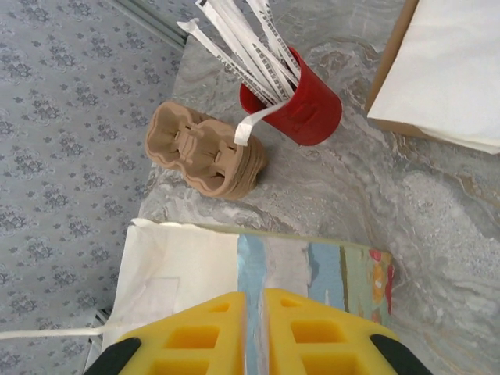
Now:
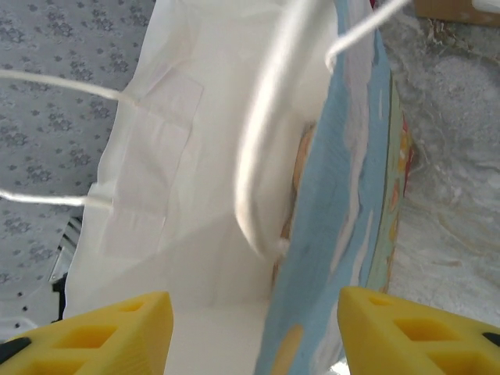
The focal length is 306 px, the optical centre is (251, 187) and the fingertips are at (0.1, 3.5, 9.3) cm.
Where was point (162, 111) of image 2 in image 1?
[144, 316]
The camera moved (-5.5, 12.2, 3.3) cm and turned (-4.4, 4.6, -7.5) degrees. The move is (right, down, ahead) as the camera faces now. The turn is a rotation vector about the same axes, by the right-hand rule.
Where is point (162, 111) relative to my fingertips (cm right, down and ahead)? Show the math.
Same point in image 1: (144, 316)
Lens distortion: small
Corrected for the turn = (144, 316) rotated by (4.4, -4.6, 7.5) degrees = (104, 276)
Parallax in y = 276 − 111 = 165 px
Pixels from centre = 276 − 187 = 89 px
Depth = (focal length × move down − pixels from centre × move ahead) / parallax = (306 × 12.2 − 89 × 3.3) / 165 = (3733.2 − 293.7) / 165 = 3439.5 / 165 = 20.8 cm
Right of the camera = (x − centre x) × depth / focal length = (162 − 251) × 20.8 / 306 = -6.0 cm
Down from the camera = (y − centre y) × depth / focal length = (111 − 187) × 20.8 / 306 = -5.2 cm
From the fingertips = (right, down, depth) − fingertips = (-6.0, -5.2, 20.8) − (0.1, 3.5, 9.3) = (-6.1, -8.7, 11.5) cm
Between the fingers? no
